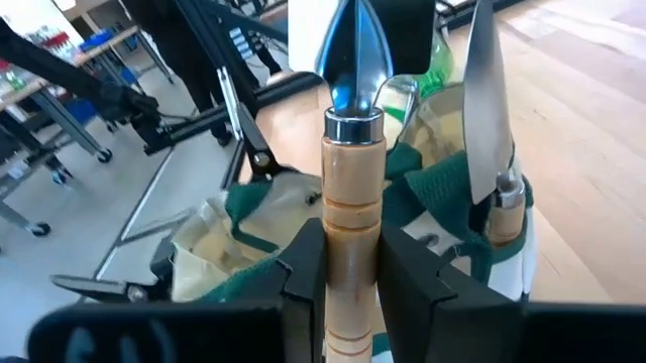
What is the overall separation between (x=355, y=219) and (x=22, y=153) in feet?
14.940

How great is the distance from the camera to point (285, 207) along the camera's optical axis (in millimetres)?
214

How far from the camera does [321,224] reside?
0.324ft

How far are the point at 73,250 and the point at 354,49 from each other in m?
3.065

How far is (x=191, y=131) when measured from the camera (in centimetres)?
73.7

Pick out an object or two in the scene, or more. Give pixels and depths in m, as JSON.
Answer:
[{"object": "trowel", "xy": [352, 131], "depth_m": 0.081}]

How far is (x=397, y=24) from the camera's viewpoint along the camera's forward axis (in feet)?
0.248

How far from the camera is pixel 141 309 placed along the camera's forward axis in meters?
0.035

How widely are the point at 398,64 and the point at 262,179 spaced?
14.6 cm

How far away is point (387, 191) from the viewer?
131 millimetres

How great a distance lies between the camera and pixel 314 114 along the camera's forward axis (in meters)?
0.577

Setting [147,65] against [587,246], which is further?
[147,65]

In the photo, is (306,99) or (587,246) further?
(306,99)

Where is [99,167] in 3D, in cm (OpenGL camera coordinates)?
(-254.0, 13.4, -371.5)

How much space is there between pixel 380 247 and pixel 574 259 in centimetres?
21.4

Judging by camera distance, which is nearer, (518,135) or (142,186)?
(518,135)

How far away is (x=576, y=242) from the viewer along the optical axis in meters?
0.236

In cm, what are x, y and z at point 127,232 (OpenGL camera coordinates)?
(-138.2, -37.7, -231.9)
